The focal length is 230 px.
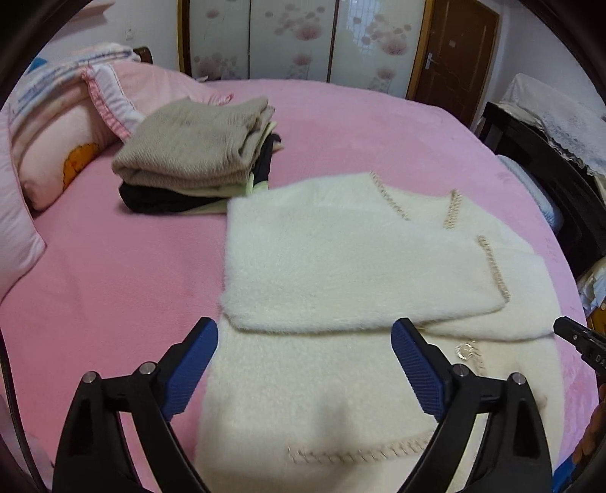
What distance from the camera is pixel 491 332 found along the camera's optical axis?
20.7 centimetres

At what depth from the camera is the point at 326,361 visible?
0.188 meters

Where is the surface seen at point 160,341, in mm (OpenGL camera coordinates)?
(-138, -82, -190)

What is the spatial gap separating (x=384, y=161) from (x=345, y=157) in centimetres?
8.6

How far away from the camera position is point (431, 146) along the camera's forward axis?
1.823ft

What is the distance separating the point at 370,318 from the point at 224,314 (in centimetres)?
14.1

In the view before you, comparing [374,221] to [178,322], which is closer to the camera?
[178,322]

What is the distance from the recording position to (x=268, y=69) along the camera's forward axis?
5.060ft

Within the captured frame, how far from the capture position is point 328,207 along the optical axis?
0.311 meters

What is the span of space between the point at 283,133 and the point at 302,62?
165.3 centimetres

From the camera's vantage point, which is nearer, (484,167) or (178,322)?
(178,322)

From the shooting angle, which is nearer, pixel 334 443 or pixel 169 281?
pixel 334 443

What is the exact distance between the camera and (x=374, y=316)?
0.217m

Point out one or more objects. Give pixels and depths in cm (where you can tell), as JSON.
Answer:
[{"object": "lace cover", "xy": [567, 126]}, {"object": "pink bed", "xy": [114, 265], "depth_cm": 23.8}, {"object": "white fuzzy cardigan", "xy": [340, 246], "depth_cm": 27.0}]

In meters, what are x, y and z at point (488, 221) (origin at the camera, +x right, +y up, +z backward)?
(0.353, 0.068, -0.335)

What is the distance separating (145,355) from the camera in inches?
6.98

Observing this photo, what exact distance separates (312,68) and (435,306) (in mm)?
2086

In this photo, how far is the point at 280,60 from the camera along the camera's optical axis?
1468 mm
